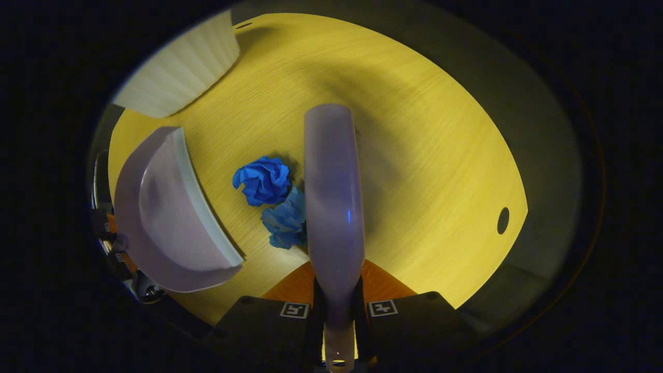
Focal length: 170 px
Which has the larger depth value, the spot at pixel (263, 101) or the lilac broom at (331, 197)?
spot at pixel (263, 101)
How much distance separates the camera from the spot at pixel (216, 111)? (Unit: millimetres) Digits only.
139
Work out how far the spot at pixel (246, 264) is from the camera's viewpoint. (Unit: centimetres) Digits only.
15.0
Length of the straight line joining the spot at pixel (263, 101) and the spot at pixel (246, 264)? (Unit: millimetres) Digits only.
205
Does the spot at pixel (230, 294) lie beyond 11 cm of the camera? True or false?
True.
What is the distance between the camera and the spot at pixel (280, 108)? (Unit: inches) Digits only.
5.7
